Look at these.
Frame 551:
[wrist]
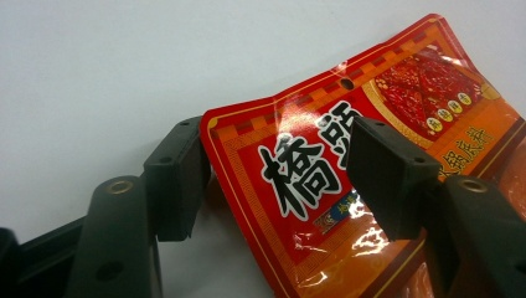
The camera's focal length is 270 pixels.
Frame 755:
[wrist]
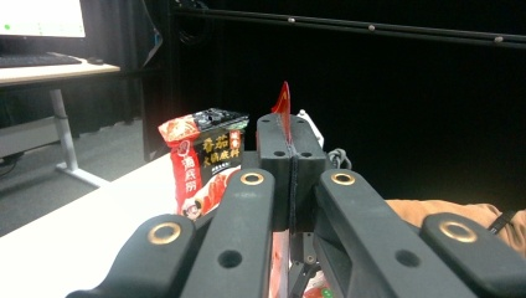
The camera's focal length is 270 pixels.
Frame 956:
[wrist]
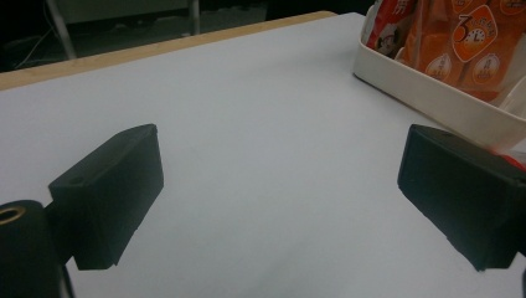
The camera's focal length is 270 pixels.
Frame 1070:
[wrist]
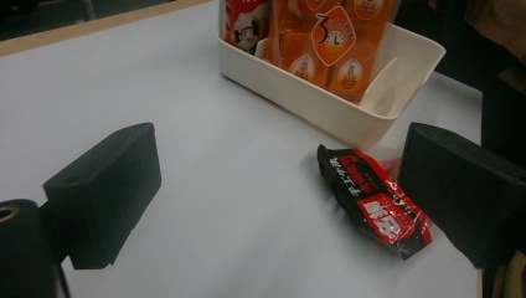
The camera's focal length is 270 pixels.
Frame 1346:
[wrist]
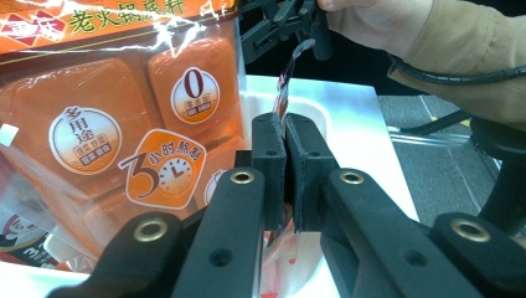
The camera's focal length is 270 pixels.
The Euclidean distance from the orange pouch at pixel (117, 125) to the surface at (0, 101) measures 5 centimetres.
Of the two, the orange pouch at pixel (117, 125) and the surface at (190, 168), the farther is the surface at (190, 168).
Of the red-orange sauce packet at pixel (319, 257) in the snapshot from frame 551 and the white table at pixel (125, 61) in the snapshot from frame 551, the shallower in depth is the red-orange sauce packet.
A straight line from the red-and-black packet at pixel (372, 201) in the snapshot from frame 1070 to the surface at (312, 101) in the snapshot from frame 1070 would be 12 centimetres long.
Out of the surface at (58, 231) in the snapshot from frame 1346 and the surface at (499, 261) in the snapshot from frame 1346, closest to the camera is the surface at (499, 261) in the snapshot from frame 1346.
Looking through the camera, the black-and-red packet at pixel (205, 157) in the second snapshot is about 44 centimetres away.
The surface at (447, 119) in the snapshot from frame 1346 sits 121 centimetres from the camera.
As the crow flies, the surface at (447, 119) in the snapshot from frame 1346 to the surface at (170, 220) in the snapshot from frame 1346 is 144 centimetres.
